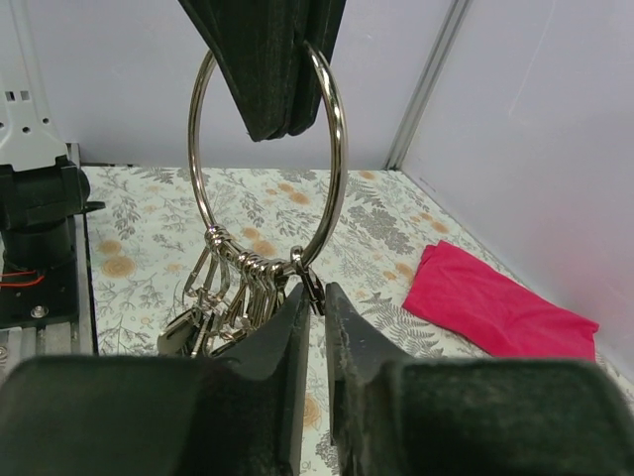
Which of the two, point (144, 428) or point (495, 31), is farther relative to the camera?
point (495, 31)

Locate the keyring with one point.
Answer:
(340,168)

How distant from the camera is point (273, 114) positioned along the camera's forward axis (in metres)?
0.112

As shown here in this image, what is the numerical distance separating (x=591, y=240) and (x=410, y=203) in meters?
0.347

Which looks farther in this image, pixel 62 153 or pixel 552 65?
pixel 552 65

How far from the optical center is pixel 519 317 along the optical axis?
0.618m

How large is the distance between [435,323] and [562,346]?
0.667ft

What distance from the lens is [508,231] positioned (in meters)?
0.788

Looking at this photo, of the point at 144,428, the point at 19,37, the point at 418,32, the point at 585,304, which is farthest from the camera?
the point at 418,32

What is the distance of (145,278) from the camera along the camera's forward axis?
49.2 centimetres

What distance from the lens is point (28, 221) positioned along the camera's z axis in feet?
1.248

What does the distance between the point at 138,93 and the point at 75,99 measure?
9.8cm

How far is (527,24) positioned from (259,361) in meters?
0.868

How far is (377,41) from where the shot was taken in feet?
2.658

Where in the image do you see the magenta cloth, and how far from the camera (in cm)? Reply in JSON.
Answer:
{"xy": [499, 310], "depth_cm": 61.2}

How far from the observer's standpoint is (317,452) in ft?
1.249

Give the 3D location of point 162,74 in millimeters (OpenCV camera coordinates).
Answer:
(-276, -293, 673)

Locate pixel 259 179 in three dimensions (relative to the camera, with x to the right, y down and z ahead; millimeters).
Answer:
(-120, -123, 762)

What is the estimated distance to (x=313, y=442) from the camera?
1.271 ft
